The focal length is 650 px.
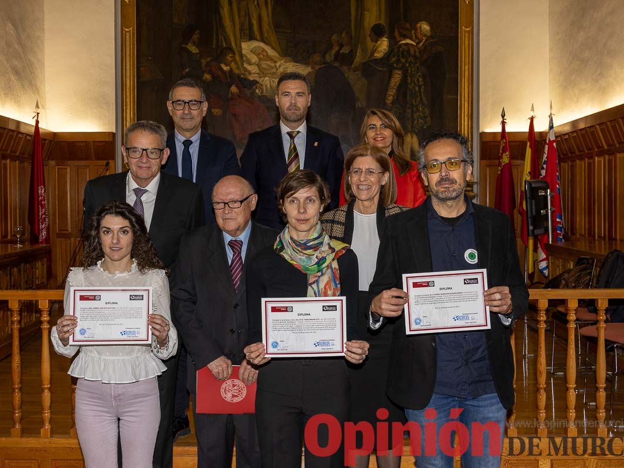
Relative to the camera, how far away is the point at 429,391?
8.08 feet

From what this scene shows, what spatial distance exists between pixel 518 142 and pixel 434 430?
8531 millimetres

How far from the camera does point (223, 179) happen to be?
3.02 m

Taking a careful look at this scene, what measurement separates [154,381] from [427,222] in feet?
4.68

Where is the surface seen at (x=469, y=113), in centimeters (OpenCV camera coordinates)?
(241, -185, 991)

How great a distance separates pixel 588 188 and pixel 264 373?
7.50 meters

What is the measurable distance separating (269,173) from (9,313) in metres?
5.01

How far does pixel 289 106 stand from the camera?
12.6 ft

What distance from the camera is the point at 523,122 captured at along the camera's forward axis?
1031 centimetres

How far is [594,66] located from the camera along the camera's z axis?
874cm

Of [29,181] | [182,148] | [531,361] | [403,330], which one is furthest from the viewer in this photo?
[29,181]

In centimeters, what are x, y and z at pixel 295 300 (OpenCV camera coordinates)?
(-7, 27, 259)

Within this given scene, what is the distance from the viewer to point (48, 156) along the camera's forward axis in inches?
403

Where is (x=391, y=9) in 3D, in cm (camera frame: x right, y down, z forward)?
(122, -344, 991)

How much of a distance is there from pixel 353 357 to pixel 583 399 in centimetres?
359

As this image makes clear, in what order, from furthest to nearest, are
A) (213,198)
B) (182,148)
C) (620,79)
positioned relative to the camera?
(620,79) → (182,148) → (213,198)

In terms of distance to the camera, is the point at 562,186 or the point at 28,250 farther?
the point at 562,186

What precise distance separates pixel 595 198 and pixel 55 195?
8.10 meters

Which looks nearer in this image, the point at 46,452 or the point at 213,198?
the point at 213,198

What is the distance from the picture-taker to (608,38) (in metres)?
8.33

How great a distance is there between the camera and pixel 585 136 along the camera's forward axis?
876 cm

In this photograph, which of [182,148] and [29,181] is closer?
[182,148]

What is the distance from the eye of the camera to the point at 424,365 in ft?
8.13
